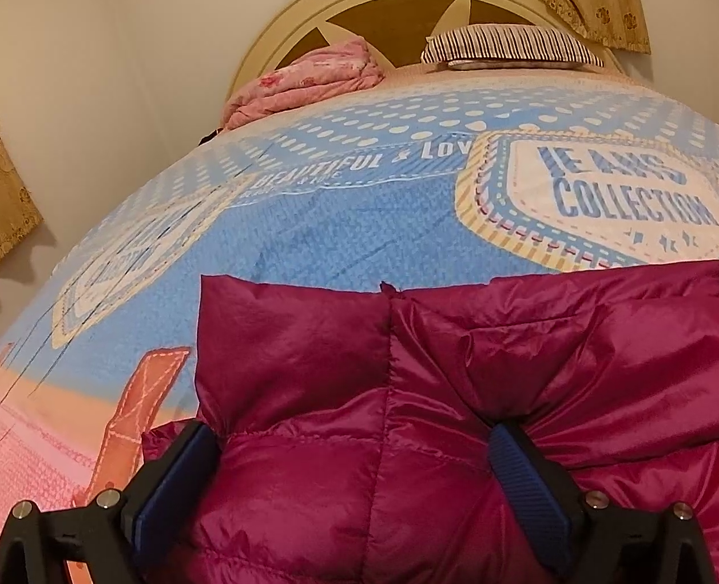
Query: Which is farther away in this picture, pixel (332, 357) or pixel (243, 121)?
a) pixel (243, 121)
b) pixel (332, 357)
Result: a
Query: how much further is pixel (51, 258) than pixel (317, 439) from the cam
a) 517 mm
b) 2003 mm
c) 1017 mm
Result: c
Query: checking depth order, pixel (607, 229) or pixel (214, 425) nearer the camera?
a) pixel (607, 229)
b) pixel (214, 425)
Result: b
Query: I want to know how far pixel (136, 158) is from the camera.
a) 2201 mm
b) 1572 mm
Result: b
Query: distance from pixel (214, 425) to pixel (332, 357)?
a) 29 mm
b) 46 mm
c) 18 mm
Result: b
